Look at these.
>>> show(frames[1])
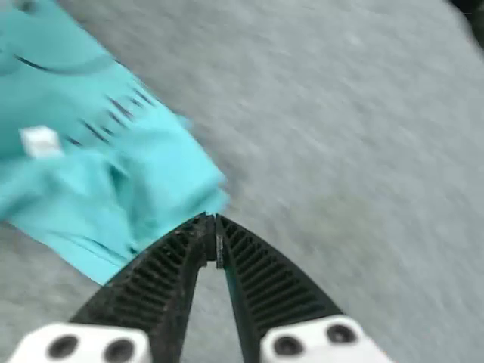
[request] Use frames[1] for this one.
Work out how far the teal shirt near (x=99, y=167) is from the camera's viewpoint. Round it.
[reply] 0.21 metres.
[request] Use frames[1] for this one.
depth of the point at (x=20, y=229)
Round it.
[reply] 0.22 metres.
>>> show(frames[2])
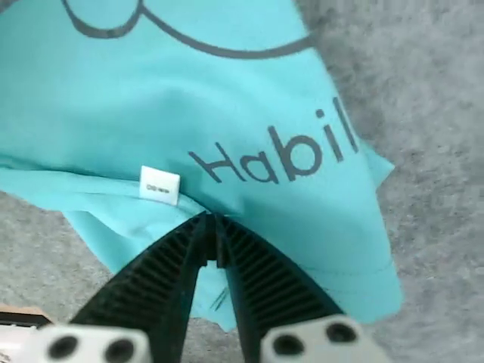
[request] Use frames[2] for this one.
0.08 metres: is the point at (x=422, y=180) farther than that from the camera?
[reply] Yes.
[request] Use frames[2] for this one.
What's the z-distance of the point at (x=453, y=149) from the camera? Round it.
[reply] 0.14 metres.
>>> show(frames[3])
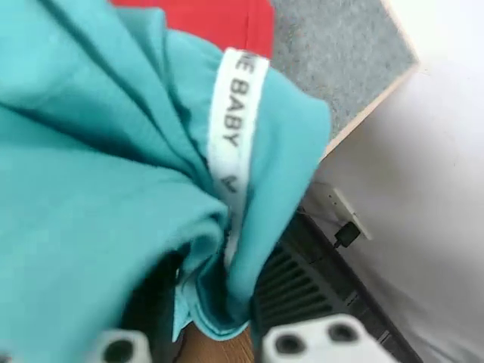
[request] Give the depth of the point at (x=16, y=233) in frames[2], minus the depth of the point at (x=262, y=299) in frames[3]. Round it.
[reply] 0.10 metres.
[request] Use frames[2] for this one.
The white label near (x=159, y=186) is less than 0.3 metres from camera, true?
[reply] Yes.
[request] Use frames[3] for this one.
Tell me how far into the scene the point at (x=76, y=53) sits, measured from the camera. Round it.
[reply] 0.10 metres.
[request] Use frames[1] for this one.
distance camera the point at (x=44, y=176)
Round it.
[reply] 0.20 metres.
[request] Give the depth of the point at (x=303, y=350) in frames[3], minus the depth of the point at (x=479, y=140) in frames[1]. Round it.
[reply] -0.24 metres.
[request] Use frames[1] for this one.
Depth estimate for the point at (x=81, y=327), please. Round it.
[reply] 0.08 metres.
